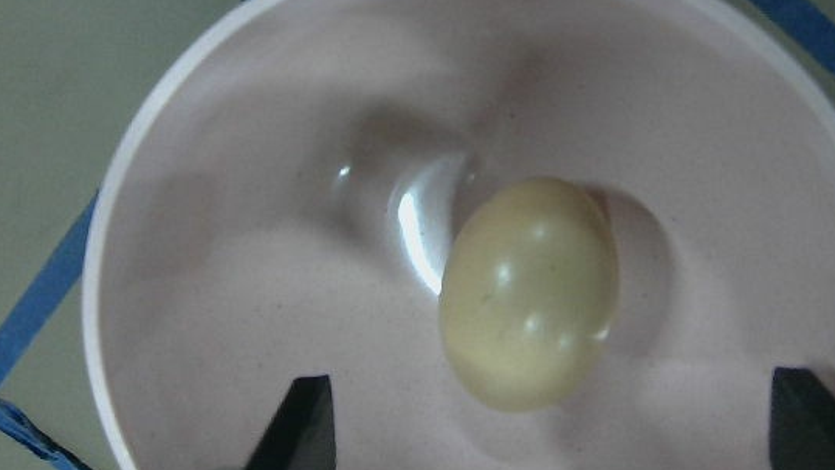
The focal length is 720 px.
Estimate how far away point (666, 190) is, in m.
0.18
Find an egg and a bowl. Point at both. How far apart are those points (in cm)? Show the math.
Egg: at (529, 279), depth ≈ 16.2 cm
Bowl: at (295, 179), depth ≈ 17.4 cm
Gap across the image ≈ 6.0 cm
Depth gap = 17.4 - 16.2 = 1.2 cm
Total distance = √(gap across the image² + depth gap²) = √(6.0² + 1.2²) = 6.1 cm
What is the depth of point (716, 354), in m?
0.18
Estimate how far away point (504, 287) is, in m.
0.16
